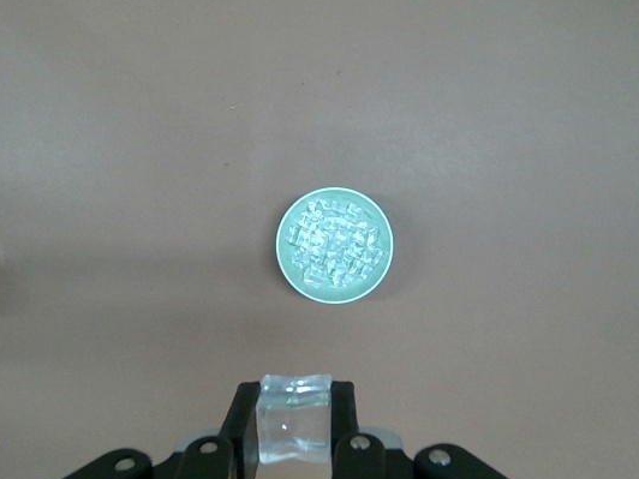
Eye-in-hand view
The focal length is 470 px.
* **depth to point <555, 150>:** 568 mm
* **point <469, 113> range from camera:** 567 mm
* **point <448, 408> → point <75, 429> length:** 497 mm
* **depth of point <75, 429>:** 621 mm
